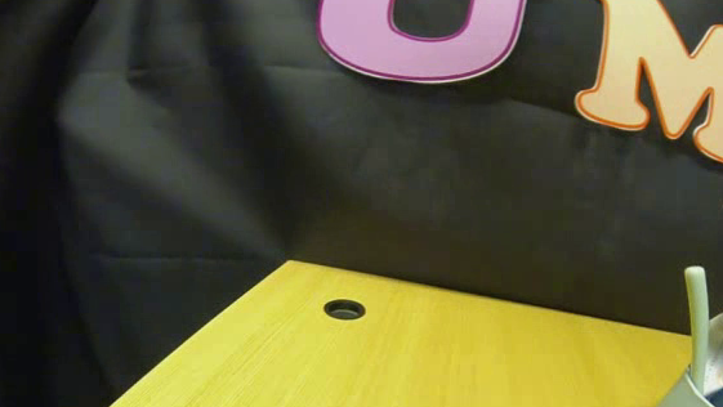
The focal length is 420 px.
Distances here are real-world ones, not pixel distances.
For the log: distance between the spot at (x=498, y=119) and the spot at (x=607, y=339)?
372 millimeters
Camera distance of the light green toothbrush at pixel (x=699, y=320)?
183 millimeters
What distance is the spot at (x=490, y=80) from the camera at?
506 millimeters
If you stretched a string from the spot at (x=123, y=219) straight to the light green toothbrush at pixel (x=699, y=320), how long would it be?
688 millimeters
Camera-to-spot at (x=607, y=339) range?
463 millimeters
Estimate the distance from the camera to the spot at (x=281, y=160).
570 millimeters
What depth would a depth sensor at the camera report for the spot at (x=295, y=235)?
610 millimeters
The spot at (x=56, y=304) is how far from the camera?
549 millimeters
